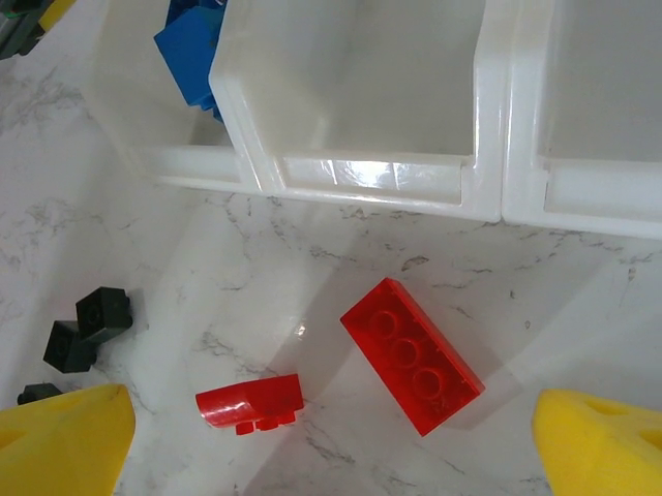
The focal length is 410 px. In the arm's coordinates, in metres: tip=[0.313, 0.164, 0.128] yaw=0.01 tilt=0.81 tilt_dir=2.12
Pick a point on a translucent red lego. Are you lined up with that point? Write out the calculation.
Translucent red lego: pixel (424, 372)
Spot straight below the gripper: (439, 382)
Offset right in the picture ≈ -0.007 m
Offset up in the picture ≈ 0.003 m
Picture right, in the arm's axes = (cos(yaw), sin(yaw)) = (cos(0.01), sin(0.01)) = (1.000, 0.010)
Picture up, in the arm's axes = (-sin(yaw), cos(yaw)) = (-0.010, 1.000)
Move = offset right × picture right + offset up × picture up = -0.007 × (1.000, 0.010) + 0.003 × (-0.010, 1.000) = (-0.007, 0.003) m
Target = tip + move = (0.313, 0.164) + (-0.007, 0.003) = (0.306, 0.167) m
Distance to move = √((-0.007)² + 0.003²) = 0.008 m
Lined up (within 0.02 m)? 0.008 < 0.02, so yes
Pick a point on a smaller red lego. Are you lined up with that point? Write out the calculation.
Smaller red lego: pixel (265, 403)
Spot straight below the gripper: (439, 382)
Offset right in the picture ≈ -0.082 m
Offset up in the picture ≈ -0.012 m
Picture right, in the arm's axes = (cos(yaw), sin(yaw)) = (cos(0.01), sin(0.01)) = (1.000, 0.010)
Picture up, in the arm's axes = (-sin(yaw), cos(yaw)) = (-0.010, 1.000)
Move = offset right × picture right + offset up × picture up = -0.082 × (1.000, 0.010) + (-0.012) × (-0.010, 1.000) = (-0.082, -0.013) m
Target = tip + move = (0.313, 0.164) + (-0.082, -0.013) = (0.231, 0.151) m
Distance to move = √((-0.082)² + (-0.013)²) = 0.083 m
Lined up (within 0.02 m)? 0.083 ≥ 0.02, so no
